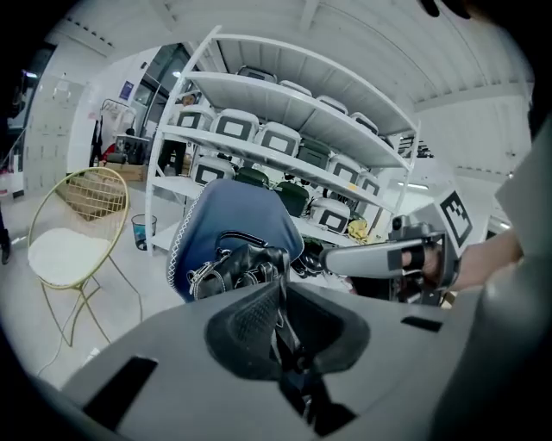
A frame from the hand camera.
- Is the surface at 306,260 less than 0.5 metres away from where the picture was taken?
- No
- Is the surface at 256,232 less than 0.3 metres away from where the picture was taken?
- No
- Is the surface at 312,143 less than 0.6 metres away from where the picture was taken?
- No
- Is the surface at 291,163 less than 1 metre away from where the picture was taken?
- Yes
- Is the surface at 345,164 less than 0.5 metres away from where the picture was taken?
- No
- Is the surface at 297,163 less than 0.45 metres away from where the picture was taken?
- No
